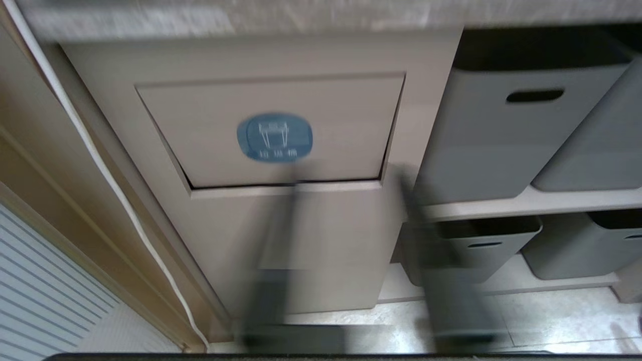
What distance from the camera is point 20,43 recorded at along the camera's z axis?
0.871 feet

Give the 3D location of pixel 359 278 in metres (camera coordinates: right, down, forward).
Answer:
(0.093, 0.221, 0.773)

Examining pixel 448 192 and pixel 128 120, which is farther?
pixel 448 192

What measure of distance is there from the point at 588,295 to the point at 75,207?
1.278 metres

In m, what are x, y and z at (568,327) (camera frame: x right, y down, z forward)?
(0.695, 0.399, 0.905)

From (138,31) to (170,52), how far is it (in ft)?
0.170

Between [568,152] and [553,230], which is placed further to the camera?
[553,230]

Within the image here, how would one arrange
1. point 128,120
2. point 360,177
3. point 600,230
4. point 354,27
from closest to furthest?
1. point 354,27
2. point 128,120
3. point 360,177
4. point 600,230

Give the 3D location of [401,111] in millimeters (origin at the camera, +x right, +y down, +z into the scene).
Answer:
(101, -92, 405)

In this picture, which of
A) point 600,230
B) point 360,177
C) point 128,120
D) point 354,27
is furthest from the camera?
point 600,230

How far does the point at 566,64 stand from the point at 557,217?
56.7 cm

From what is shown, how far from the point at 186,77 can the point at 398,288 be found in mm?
819

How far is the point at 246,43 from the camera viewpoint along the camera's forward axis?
322 mm

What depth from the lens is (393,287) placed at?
949 millimetres

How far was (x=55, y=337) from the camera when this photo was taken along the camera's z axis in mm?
404

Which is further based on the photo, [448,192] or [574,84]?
[448,192]

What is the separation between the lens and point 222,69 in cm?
34.2

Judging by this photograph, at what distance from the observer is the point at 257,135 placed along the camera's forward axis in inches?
16.75

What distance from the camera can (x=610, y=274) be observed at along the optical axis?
95.3 centimetres

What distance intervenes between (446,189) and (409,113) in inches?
9.66

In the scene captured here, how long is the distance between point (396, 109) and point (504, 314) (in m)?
0.828

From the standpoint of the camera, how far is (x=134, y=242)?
498 millimetres

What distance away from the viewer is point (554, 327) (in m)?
0.906
